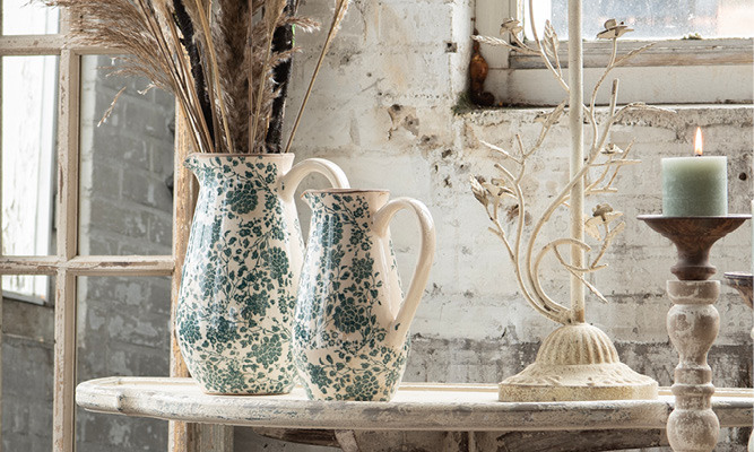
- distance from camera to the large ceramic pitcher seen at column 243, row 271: 5.7 ft
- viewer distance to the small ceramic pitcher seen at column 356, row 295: 5.5 ft
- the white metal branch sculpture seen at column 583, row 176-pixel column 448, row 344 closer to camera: the white metal branch sculpture seen at column 583, row 176
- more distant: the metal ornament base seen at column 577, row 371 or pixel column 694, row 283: the metal ornament base seen at column 577, row 371
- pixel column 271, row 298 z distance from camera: 5.8 ft
